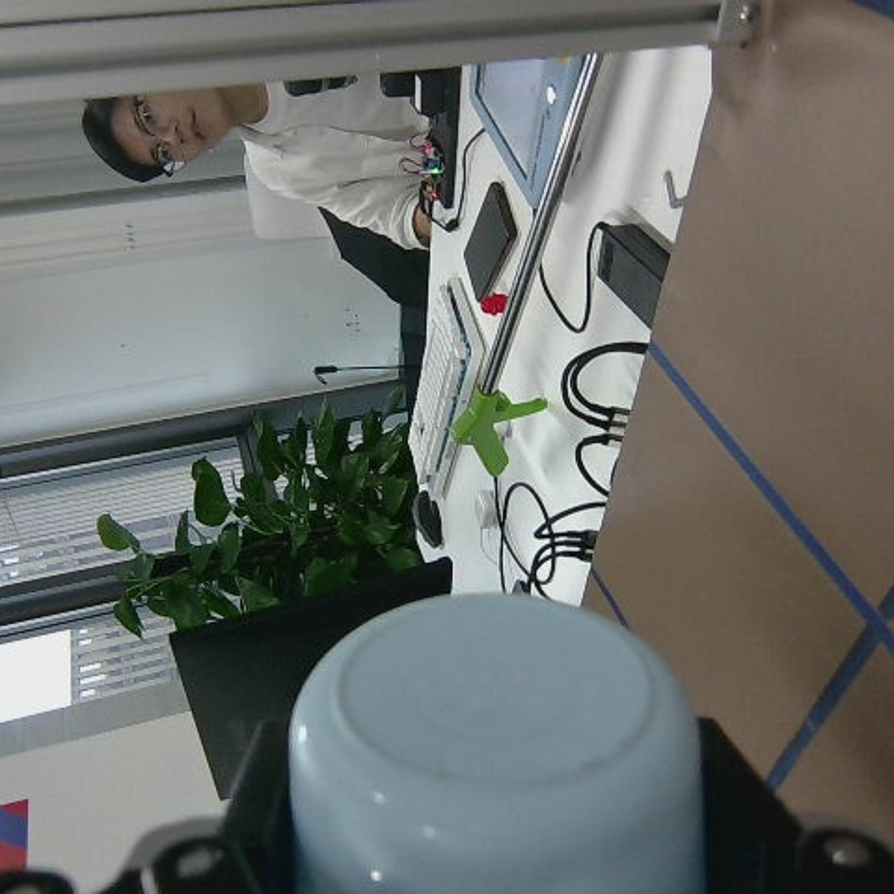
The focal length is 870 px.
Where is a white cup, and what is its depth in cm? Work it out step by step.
Location: (496, 744)
Opposite edges: (291, 744), (697, 744)
Size in pixels = 697 − 291 = 406 px
Actual size ≈ 5.6 cm
Depth = focal length × actual size / size in pixels = 870 × 5.6 / 406 = 12.0 cm
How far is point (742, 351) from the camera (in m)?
0.498
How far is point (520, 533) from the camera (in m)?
1.142
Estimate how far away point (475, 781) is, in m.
0.105
